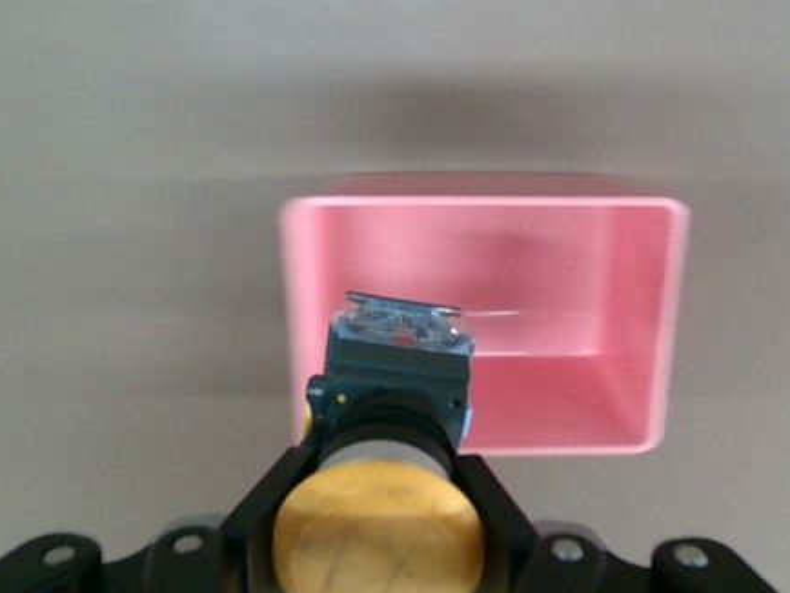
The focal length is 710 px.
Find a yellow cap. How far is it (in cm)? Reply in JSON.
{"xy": [377, 537], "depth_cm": 12.1}
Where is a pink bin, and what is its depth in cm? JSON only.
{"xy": [559, 266], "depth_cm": 33.4}
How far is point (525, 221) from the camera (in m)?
0.326
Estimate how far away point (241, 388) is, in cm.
35.4
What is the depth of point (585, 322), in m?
0.345
